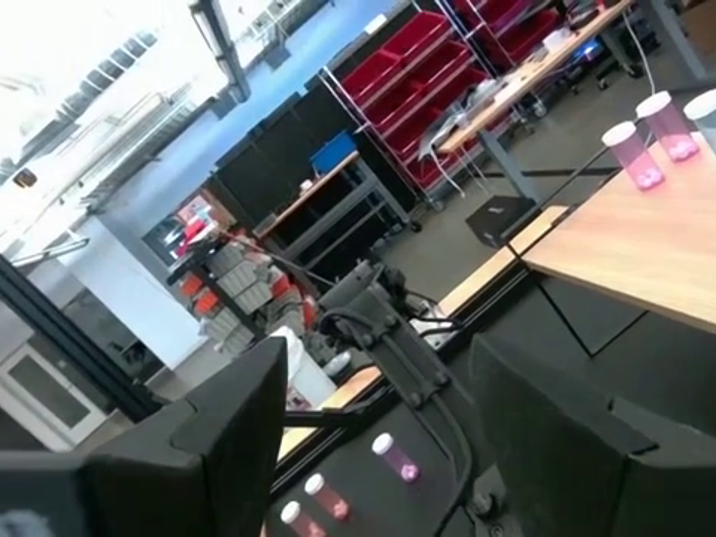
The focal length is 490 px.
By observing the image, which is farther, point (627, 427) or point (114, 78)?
point (114, 78)

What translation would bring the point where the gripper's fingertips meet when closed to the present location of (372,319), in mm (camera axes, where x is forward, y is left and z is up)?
(292, -6, -23)

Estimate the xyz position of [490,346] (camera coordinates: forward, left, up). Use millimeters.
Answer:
(97, -26, -16)

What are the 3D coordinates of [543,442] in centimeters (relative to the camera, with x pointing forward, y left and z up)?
(7.7, -2.9, -2.7)

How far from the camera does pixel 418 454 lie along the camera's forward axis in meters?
0.625

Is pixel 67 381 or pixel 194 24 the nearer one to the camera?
pixel 194 24

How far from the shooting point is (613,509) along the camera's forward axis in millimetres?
62

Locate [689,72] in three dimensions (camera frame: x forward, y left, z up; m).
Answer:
(2.900, -1.927, 1.143)

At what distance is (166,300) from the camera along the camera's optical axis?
4.506 meters

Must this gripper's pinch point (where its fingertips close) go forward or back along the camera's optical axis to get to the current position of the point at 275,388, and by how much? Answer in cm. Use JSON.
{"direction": "back", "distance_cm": 2.2}

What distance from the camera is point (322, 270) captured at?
4.361 meters

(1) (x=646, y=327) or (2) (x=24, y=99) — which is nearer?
(1) (x=646, y=327)

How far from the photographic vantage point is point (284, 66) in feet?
14.285

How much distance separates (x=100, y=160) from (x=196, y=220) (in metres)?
1.602

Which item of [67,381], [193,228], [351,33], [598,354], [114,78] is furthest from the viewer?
[351,33]

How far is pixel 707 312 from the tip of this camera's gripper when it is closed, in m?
0.280

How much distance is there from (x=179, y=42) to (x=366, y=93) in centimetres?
155.6

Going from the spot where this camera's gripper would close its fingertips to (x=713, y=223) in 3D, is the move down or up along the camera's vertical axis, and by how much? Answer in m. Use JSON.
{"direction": "up", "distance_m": 0.052}

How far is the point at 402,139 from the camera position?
13.841 ft

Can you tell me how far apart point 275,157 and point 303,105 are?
0.518m

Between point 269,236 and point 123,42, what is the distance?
1841mm

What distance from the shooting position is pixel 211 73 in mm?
4207

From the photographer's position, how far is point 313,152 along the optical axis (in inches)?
168.02

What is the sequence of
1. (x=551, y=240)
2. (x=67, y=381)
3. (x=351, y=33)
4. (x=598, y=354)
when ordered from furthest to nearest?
(x=351, y=33)
(x=67, y=381)
(x=598, y=354)
(x=551, y=240)

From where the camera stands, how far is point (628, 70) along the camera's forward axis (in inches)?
145.53

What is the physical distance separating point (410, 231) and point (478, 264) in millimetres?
1555

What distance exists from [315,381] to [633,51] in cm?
329.4
